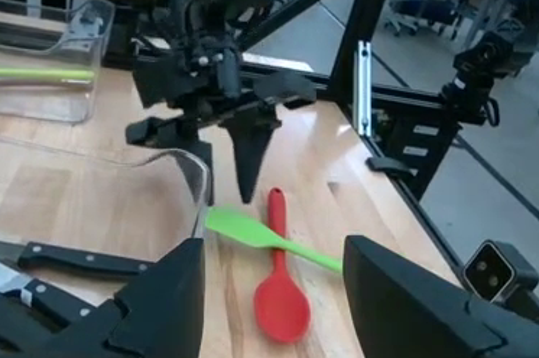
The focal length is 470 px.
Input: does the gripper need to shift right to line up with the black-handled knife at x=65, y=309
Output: no
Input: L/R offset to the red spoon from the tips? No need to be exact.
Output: right 1 inch
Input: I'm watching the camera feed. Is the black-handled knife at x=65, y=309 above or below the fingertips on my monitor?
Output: below
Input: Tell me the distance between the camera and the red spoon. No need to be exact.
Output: 13 inches
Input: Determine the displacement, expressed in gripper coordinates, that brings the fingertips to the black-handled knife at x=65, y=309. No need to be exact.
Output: left 4 inches, down 5 inches, forward 6 inches
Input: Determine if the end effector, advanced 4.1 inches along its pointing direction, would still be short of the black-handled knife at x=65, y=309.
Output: yes
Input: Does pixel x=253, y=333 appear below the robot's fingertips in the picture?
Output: yes
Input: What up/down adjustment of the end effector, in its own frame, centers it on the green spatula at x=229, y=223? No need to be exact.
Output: down 5 inches
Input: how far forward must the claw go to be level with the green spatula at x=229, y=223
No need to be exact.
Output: 10 inches
